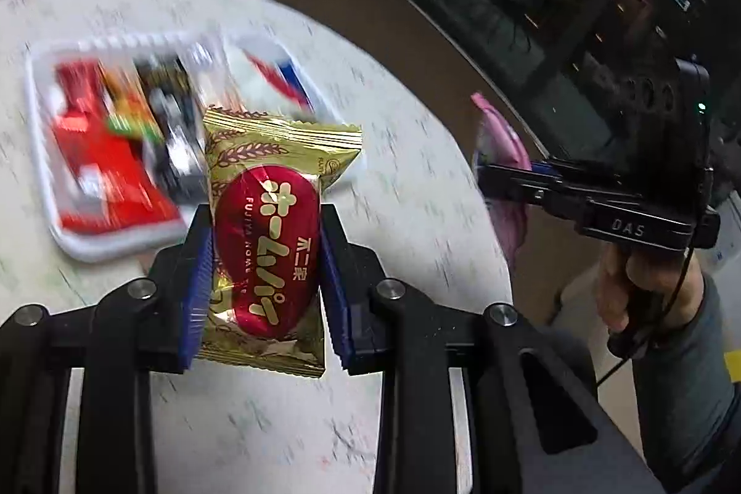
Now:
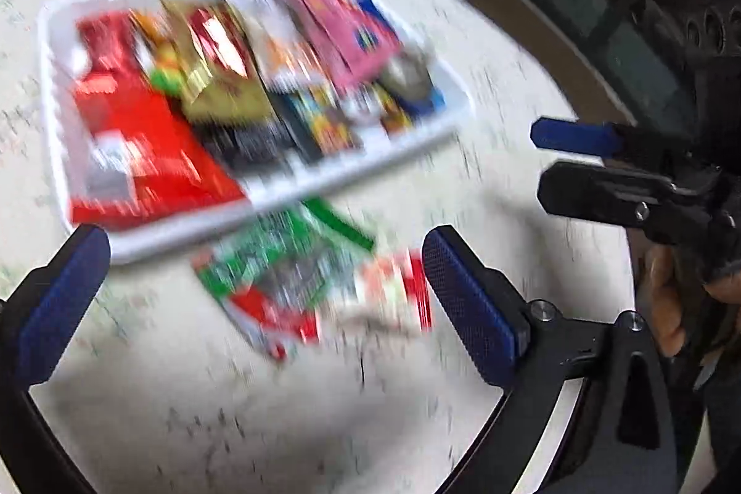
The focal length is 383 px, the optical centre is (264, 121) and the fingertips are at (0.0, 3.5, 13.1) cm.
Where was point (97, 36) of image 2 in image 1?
[73, 81]
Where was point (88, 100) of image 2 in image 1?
[66, 135]
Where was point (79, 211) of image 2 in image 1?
[67, 222]
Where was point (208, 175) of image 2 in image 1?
[157, 202]
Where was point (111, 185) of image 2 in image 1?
[89, 203]
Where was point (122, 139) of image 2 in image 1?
[97, 171]
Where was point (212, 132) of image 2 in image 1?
[160, 170]
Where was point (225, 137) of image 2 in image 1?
[169, 175]
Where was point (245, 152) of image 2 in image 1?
[183, 187]
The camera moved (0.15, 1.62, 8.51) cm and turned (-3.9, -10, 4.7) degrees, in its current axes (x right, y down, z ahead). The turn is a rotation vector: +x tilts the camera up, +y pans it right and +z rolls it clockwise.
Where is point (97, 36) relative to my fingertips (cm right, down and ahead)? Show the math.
Same point in image 1: (73, 81)
Lens distortion: too large to triangulate
Depth by eye: about 27.0 cm
Right of the camera: about -12.9 cm
Down from the camera: about -6.5 cm
From the fingertips = (right, down, depth) - fingertips = (-12.9, -6.5, 27.0) - (0.0, 3.5, 13.1) = (-12.9, -10.0, 13.9) cm
If I closed now, would that point be between the fingertips? no
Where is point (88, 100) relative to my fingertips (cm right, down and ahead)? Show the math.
Same point in image 1: (66, 135)
Lens distortion: too large to triangulate
Depth by eye: about 22.4 cm
Right of the camera: about -11.2 cm
Down from the camera: about -1.4 cm
From the fingertips = (right, down, depth) - fingertips = (-11.2, -1.4, 22.4) - (0.0, 3.5, 13.1) = (-11.2, -4.9, 9.3) cm
If I closed now, would that point be between the fingertips? no
